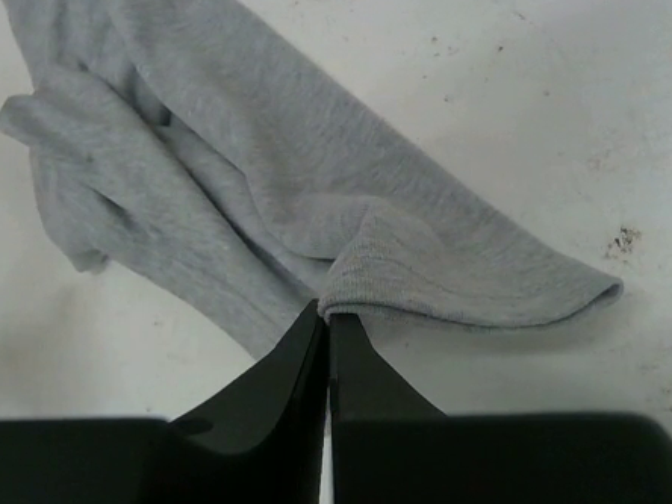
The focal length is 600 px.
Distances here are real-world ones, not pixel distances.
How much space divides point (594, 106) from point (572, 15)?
0.03 meters

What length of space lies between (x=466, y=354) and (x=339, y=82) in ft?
0.39

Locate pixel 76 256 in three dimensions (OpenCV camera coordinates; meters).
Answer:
(-0.154, 0.003, 0.355)

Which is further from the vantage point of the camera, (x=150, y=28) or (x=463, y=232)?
(x=150, y=28)

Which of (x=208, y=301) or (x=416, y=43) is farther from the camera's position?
(x=208, y=301)

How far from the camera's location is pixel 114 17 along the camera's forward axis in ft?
0.99

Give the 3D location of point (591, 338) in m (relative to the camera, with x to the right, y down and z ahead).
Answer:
(0.077, 0.026, 0.178)

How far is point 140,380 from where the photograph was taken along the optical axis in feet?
1.11

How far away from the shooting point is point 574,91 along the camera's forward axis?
0.18m

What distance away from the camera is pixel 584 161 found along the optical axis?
0.18 meters

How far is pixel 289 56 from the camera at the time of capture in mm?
258

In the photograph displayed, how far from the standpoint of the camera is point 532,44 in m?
0.19

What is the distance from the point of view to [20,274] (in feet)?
1.46

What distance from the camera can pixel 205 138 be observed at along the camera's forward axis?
10.62 inches

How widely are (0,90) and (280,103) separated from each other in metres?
0.34

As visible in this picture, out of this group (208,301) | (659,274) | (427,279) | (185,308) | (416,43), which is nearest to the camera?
(659,274)

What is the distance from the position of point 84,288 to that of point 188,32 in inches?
7.13

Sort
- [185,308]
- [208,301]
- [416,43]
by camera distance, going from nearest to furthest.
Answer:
1. [416,43]
2. [208,301]
3. [185,308]

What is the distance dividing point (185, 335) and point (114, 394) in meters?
0.08

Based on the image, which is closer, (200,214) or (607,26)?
(607,26)

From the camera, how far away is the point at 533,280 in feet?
0.61

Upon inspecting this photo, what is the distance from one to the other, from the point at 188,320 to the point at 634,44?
0.23 m

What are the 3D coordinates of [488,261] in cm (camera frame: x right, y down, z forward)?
(5.0, 0.3, 19.5)
